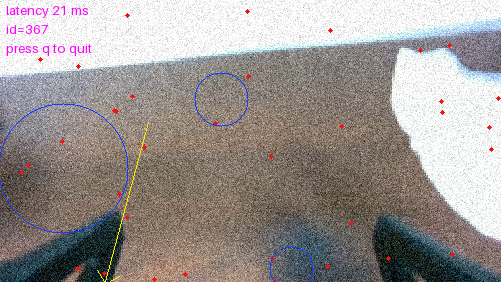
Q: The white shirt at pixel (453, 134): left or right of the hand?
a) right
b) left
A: a
